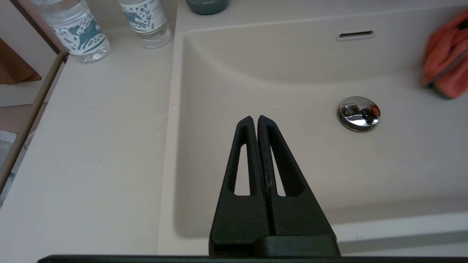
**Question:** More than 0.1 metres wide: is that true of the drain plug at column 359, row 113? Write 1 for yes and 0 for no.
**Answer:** 0

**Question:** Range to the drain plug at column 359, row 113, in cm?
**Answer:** about 33.5 centimetres

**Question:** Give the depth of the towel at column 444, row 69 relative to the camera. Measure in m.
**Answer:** about 0.320 metres

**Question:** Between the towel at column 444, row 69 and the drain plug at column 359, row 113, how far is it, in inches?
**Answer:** about 4.9 inches

